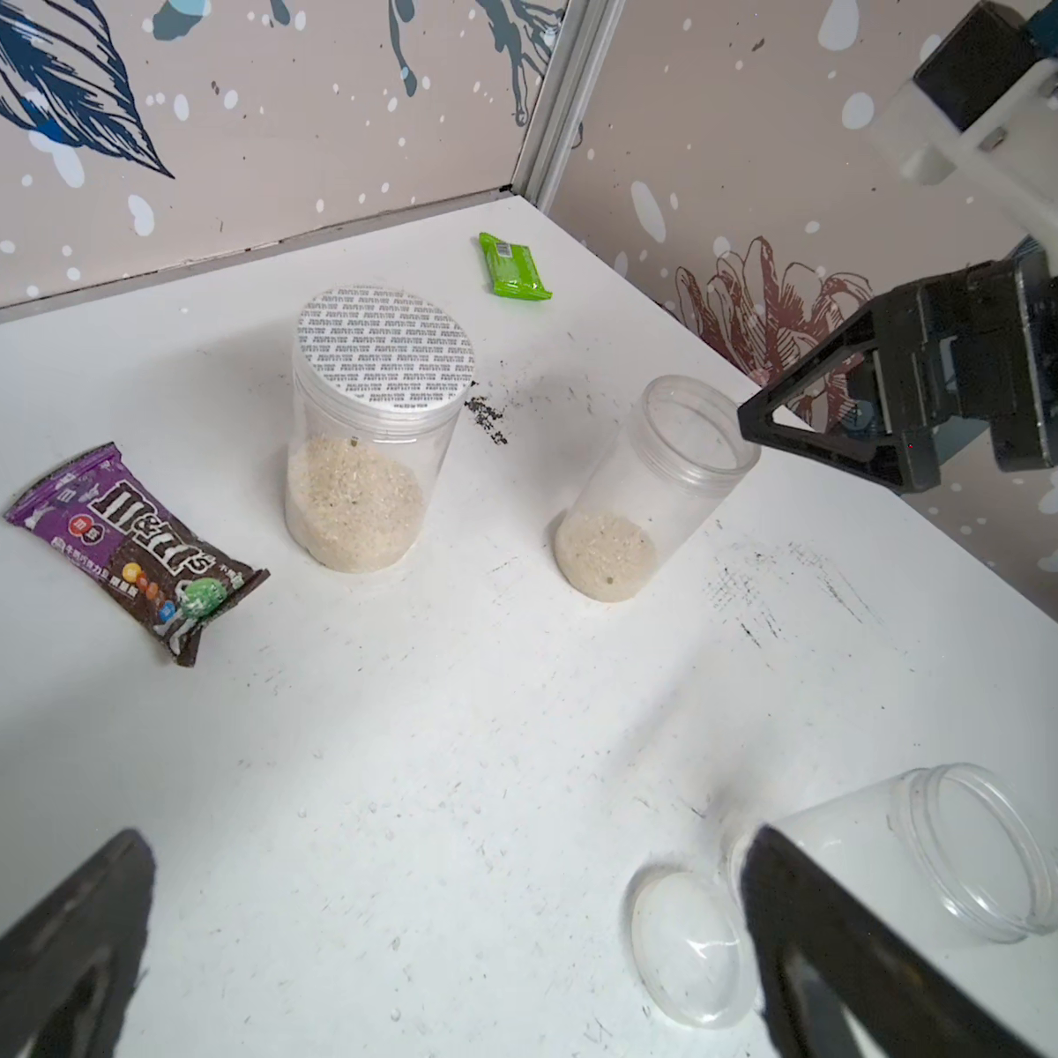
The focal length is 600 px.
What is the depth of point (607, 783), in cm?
31.0
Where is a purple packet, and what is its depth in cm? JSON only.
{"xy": [85, 509], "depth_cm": 30.2}
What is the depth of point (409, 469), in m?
0.283
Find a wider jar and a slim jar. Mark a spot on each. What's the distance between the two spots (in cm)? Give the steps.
Wider jar: pixel (385, 358), depth ≈ 26.4 cm
Slim jar: pixel (679, 457), depth ≈ 28.3 cm
Difference across the image ≈ 14.3 cm
Depth difference = 28.3 - 26.4 = 1.9 cm
Total distance = √(difference across the image² + depth difference²) = √(14.3² + 1.9²) = 14.4 cm
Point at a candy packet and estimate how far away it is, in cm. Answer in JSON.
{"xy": [514, 277], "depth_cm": 54.4}
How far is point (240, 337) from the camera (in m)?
0.428
